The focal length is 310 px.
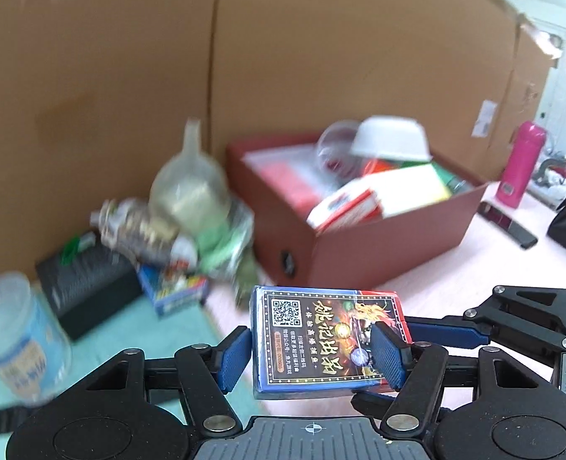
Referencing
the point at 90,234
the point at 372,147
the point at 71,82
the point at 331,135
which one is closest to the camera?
the point at 71,82

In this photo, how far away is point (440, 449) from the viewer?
44 millimetres

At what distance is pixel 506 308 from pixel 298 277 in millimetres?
166

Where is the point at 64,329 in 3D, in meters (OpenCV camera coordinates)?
(-0.210, 0.087, 0.231)

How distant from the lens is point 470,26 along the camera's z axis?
40.5 centimetres

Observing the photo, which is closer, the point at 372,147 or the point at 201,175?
the point at 201,175

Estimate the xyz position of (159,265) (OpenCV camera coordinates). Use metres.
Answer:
(-0.129, 0.035, 0.306)

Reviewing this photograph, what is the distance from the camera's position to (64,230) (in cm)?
30.3

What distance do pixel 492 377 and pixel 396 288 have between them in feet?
0.877

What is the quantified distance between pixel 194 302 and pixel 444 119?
52.7 centimetres

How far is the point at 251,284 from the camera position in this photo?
0.289 m

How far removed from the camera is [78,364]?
0.223m

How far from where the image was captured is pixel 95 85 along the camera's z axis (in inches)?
9.79

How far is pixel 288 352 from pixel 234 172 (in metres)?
0.244

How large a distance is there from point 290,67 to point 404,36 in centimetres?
19.6

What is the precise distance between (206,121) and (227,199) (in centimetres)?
9.9

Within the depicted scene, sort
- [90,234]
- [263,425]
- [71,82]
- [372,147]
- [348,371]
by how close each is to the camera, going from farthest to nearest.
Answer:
[372,147], [90,234], [71,82], [348,371], [263,425]

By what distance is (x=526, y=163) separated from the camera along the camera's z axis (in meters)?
0.489

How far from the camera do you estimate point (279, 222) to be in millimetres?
268

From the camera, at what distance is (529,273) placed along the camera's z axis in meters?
0.357

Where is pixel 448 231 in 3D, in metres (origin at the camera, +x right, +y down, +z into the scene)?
(0.203, -0.002, 0.347)

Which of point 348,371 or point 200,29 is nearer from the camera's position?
point 348,371

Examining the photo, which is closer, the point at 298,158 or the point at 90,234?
the point at 90,234
